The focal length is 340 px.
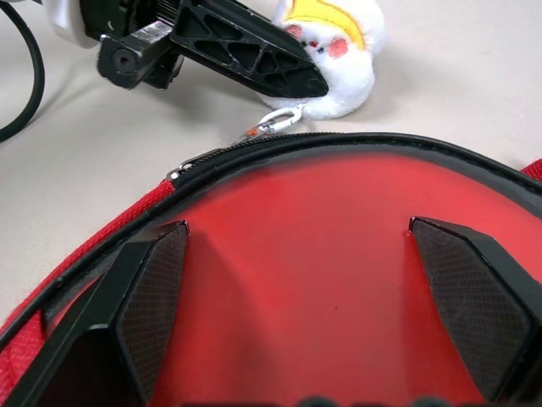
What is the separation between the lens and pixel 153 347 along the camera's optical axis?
0.071m

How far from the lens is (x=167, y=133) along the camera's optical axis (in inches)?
7.04

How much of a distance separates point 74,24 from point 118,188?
74 mm

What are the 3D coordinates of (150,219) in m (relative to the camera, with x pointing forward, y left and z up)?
(0.107, 0.037, -0.005)

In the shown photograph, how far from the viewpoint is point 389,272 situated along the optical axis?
0.323 ft

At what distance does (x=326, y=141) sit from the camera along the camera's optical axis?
124mm

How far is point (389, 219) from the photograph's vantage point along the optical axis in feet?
0.358

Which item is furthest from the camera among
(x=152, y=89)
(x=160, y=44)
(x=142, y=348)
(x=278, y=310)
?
(x=152, y=89)

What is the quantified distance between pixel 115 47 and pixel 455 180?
0.428ft

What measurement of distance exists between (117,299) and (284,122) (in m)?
0.121

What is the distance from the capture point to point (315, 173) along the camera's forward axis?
118 mm

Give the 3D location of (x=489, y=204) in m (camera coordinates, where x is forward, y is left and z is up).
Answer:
(0.111, -0.074, 0.000)

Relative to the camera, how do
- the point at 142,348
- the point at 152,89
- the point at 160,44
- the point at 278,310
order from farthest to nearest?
the point at 152,89
the point at 160,44
the point at 278,310
the point at 142,348

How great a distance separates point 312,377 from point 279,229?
43 millimetres

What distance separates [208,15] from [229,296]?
0.110 m

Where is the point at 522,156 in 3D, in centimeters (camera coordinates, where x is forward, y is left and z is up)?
(15.8, -12.1, 2.2)

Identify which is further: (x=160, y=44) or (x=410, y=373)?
(x=160, y=44)

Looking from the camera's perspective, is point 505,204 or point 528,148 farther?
point 528,148

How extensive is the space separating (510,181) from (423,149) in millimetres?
36

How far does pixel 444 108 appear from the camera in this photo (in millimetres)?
181

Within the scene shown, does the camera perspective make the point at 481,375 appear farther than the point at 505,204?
No

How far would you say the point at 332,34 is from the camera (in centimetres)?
14.5

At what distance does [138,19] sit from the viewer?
0.146 meters
